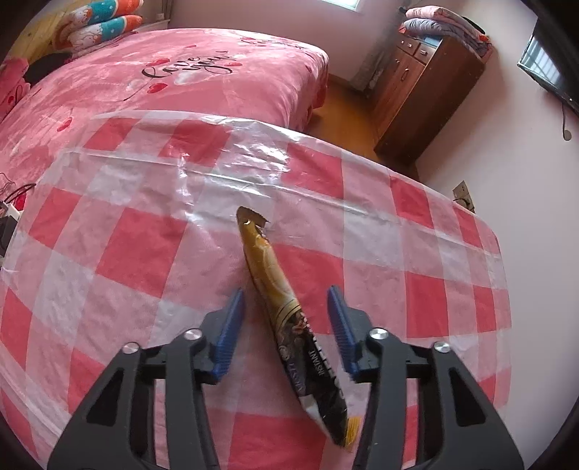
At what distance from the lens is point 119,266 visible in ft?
0.374

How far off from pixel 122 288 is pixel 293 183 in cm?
14.8

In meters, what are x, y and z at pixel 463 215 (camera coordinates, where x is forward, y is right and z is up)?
(0.228, 0.241, 0.029)

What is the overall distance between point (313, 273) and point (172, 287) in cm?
9.0

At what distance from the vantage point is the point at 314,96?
0.878m

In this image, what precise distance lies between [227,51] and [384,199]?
2.629 ft

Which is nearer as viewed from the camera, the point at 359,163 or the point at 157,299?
the point at 157,299

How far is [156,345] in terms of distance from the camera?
0.326 ft

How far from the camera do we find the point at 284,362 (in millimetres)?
104

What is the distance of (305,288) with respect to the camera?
137mm

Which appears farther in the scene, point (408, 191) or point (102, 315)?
point (408, 191)

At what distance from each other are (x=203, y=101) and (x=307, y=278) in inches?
15.66

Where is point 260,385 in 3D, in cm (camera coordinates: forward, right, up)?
(10.2, -1.4, -8.3)

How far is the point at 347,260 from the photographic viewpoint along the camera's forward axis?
6.04 inches

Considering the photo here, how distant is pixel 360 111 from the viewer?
5.106 ft

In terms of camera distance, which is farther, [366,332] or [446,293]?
[446,293]

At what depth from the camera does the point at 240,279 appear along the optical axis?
13.1 centimetres

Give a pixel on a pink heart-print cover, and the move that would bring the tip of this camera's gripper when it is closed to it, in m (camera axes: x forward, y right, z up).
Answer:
[163, 80], offset (0.261, -0.309, 0.430)
